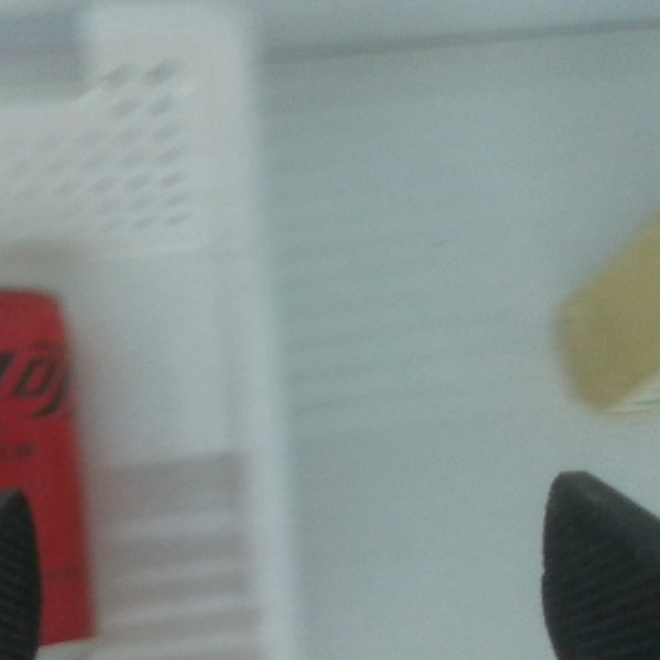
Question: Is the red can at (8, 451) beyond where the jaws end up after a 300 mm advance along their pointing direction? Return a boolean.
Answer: false

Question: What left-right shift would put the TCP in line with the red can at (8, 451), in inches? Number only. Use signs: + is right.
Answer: -4

